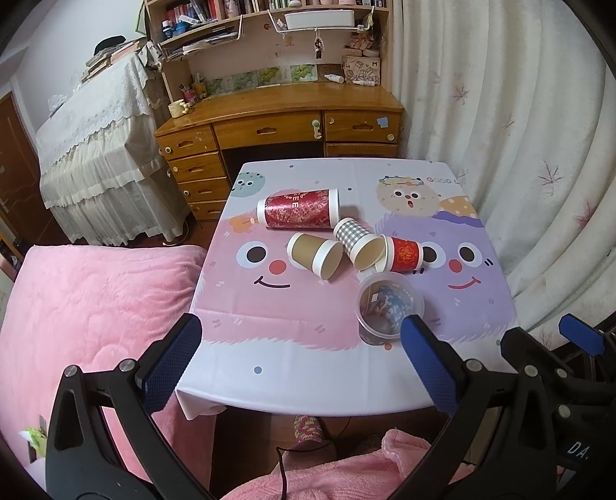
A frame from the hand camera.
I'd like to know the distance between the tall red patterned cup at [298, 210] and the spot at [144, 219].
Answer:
I'd say 1327 mm.
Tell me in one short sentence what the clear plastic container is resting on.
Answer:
The clear plastic container is on the table covered with a cartoon tablecloth.
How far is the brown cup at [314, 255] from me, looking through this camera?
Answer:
Depth: 416 mm.
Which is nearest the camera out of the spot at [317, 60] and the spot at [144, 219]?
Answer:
The spot at [317, 60] is the nearer one.
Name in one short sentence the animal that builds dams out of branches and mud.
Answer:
The beaver builds dams out of branches and mud.
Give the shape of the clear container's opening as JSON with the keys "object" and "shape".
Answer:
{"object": "clear container opening", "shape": "round"}
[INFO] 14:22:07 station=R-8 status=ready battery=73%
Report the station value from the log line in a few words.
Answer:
Station R-8
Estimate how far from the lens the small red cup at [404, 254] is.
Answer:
That's 401 mm.
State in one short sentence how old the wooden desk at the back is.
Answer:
I can't tell the desk's age from the photo.
